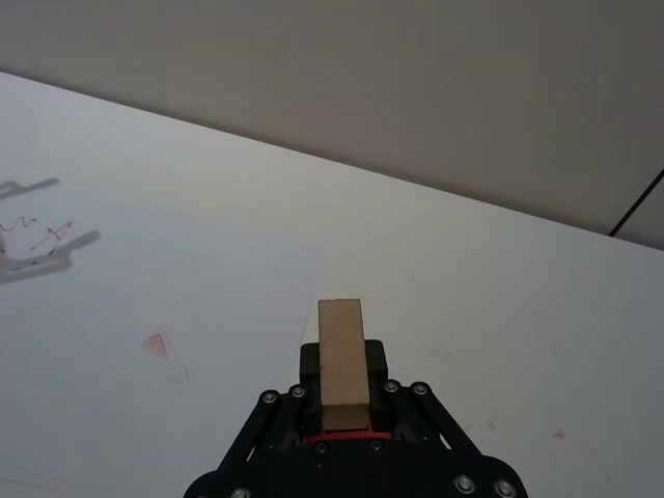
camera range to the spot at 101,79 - 42 cm
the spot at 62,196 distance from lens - 32 cm
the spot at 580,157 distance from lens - 36 cm
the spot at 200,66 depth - 39 cm
